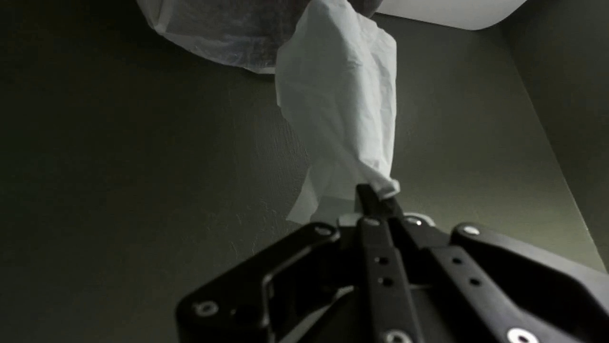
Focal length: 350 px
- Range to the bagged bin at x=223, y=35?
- 18.8 in
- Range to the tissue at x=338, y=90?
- 7.5 in
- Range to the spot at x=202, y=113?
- 22.2 in
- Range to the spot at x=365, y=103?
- 7.2 in
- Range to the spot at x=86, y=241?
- 17.3 in
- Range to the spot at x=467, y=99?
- 32.9 in
